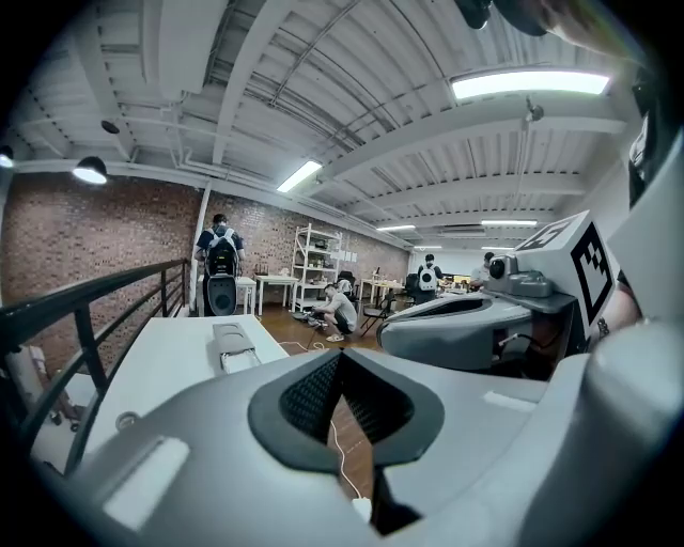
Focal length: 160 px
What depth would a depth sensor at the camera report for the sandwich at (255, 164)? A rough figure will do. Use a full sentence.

No sandwich in view, so I can't say.

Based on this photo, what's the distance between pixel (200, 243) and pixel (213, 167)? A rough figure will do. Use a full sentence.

The straight-line distance between pixel (200, 243) and pixel (213, 167) is 1.6 m.

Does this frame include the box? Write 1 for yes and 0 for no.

1

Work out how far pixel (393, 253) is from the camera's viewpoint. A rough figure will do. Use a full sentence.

Pixel (393, 253) lies at roughly 5.8 m from the camera.

